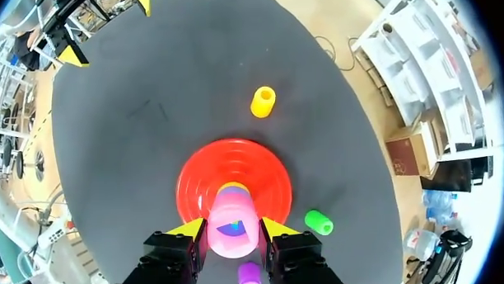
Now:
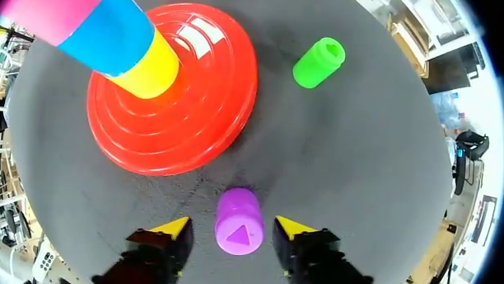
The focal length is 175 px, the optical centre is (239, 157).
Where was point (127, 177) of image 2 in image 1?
hidden
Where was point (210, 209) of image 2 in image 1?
[237, 268]
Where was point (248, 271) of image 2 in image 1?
out of view
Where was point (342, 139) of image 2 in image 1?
hidden
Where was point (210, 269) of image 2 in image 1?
out of view
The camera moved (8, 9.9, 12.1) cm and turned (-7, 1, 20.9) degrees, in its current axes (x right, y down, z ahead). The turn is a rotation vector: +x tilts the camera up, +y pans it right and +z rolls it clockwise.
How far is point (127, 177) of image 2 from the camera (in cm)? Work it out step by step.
In image 1: hidden, so can't triangulate
Estimated depth ≈ 14.8 cm
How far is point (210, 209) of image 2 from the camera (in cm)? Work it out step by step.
In image 1: (237, 268)
Lens distortion: too large to triangulate
Estimated depth ≈ 15.2 cm
